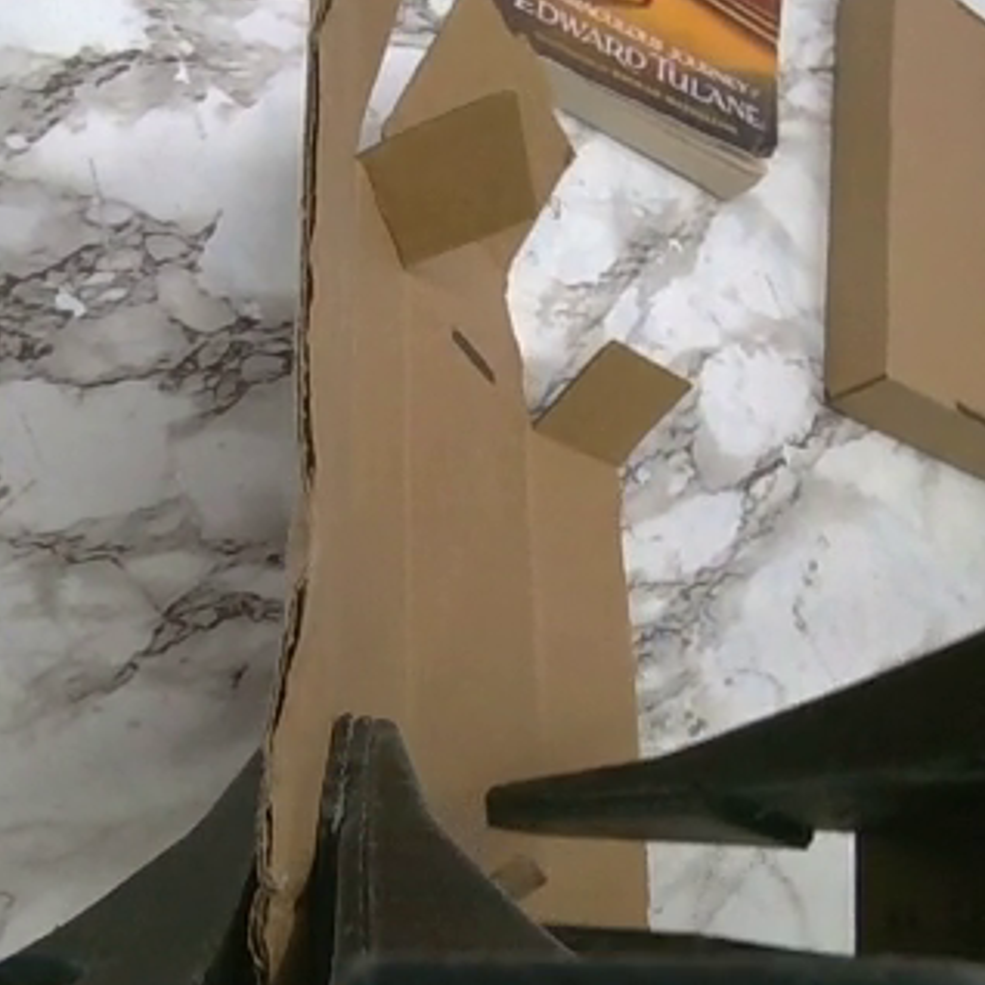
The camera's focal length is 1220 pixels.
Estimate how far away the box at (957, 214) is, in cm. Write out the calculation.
True span ≈ 20.8 cm
Edge pixels: (957, 1), (957, 466)
Span in pixels = 466 - 1 = 465 px
Depth = focal length × true span / span in pixels = 1220 × 20.8 / 465 = 54.6 cm
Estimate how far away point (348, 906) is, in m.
0.09
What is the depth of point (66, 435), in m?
0.33
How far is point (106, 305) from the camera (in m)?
0.34
